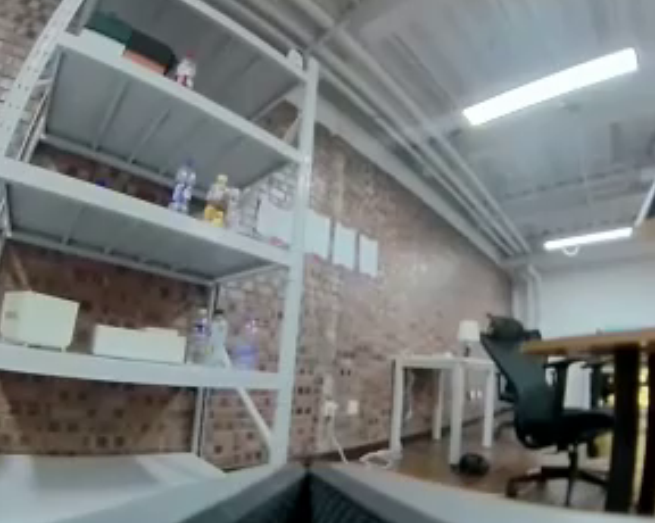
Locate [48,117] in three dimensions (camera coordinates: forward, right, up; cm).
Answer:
(100.8, -102.4, 57.7)

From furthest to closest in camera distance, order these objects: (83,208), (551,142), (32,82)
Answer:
(551,142) → (83,208) → (32,82)

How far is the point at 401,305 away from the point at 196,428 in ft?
6.24

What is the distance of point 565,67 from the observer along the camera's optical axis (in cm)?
179.2

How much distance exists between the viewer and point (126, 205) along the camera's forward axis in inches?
30.72

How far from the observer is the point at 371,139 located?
2862 mm

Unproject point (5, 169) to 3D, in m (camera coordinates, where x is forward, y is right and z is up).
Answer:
(0.571, -0.712, 0.229)

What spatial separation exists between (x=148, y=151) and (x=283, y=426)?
1.19 meters

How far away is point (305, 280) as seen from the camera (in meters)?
2.05

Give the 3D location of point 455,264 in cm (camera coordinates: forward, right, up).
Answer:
(374.5, 142.3, -2.5)

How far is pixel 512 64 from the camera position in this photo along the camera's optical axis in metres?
2.36

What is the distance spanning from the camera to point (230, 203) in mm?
1112

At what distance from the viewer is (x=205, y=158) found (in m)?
1.34

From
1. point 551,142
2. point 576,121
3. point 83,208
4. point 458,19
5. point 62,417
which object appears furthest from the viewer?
point 551,142

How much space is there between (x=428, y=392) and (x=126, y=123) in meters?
2.95

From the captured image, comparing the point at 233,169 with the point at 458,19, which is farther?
the point at 458,19

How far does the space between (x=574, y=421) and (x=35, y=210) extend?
8.160 ft

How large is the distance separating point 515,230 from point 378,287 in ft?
8.96

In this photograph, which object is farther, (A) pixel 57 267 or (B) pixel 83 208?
(A) pixel 57 267

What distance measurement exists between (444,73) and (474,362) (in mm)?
2209

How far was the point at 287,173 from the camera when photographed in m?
2.13

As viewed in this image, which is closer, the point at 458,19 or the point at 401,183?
the point at 458,19

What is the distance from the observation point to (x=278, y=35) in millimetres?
1949
